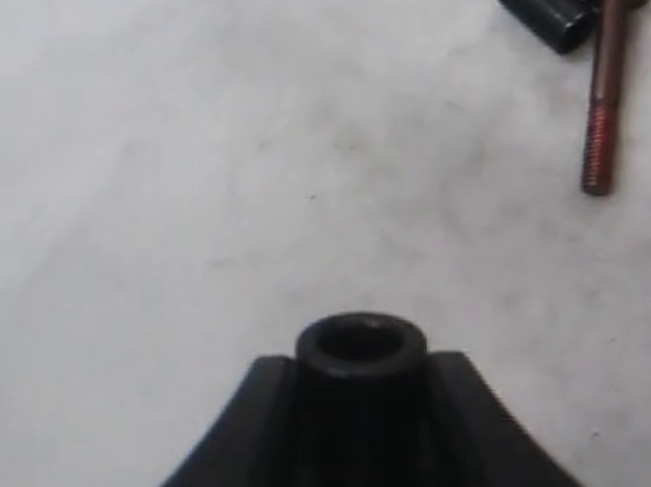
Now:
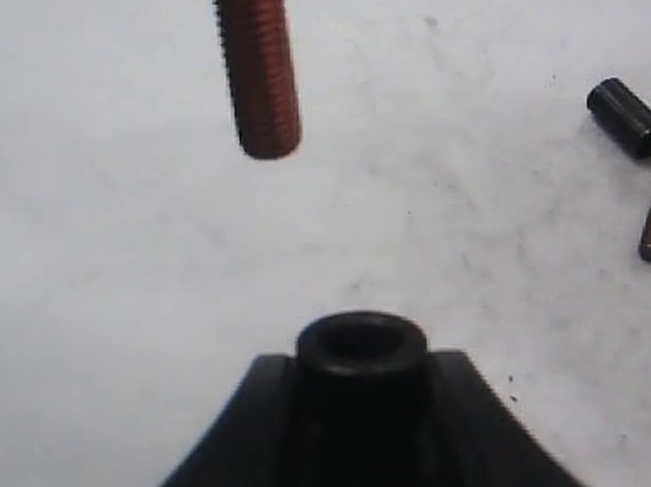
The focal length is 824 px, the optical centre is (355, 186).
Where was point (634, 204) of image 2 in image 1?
[569, 122]
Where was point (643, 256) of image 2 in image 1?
[588, 193]
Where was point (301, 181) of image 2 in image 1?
[184, 181]
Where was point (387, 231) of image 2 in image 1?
[293, 226]
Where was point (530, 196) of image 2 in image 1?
[447, 138]
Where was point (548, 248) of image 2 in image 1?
[478, 205]
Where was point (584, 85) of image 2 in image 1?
out of view
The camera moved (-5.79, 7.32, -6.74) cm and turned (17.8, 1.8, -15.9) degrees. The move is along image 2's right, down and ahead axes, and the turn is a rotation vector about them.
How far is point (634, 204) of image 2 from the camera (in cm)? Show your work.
Match in image 1: (569, 122)
Lens distortion: small
With the camera's turn undone = (569, 122) rotated by (-17.8, -1.8, 15.9) degrees = (522, 438)
Shift in y = 438 - 204 = 234 px
Pixels from centre = 438 - 186 = 252 px
Depth = (focal length * move down - pixels from centre * move ahead) / shift = (824 * 7.32 - 252 * (-6.74)) / 234 = (6031.68 - (-1698.48)) / 234 = 7730.16 / 234 = 33.0 cm
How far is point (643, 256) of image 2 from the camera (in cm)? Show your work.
Match in image 1: (588, 193)
Lens distortion: small
With the camera's turn undone = (588, 193) rotated by (-17.8, -1.8, 15.9) degrees = (526, 519)
Shift in y = 519 - 256 = 263 px
Pixels from centre = 519 - 186 = 333 px
Depth = (focal length * move down - pixels from centre * move ahead) / shift = (824 * 7.32 - 333 * (-6.74)) / 263 = (6031.68 - (-2244.42)) / 263 = 8276.1 / 263 = 31.5 cm
